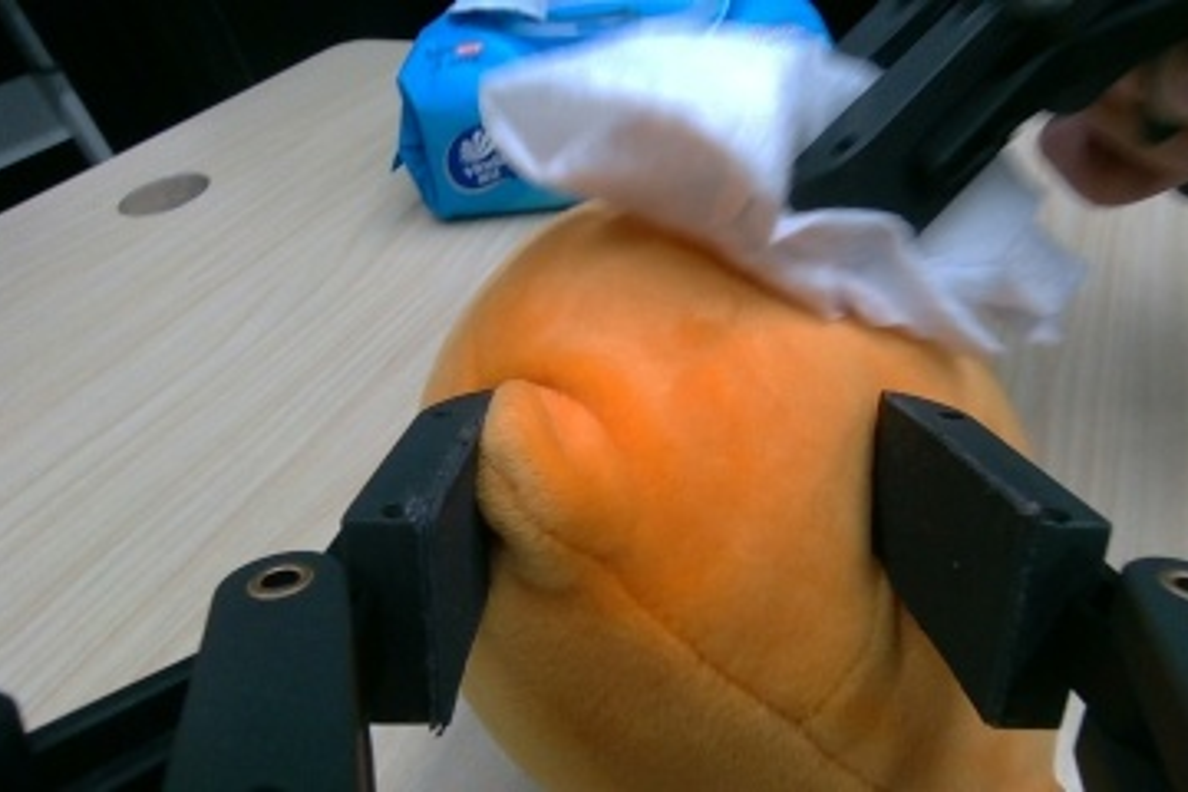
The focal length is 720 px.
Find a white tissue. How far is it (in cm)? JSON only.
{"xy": [661, 120], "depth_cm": 8.9}
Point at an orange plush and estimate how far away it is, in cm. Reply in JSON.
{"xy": [704, 658], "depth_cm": 8.1}
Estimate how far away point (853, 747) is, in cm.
8.3
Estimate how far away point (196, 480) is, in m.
0.237
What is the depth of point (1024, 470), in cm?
7.5
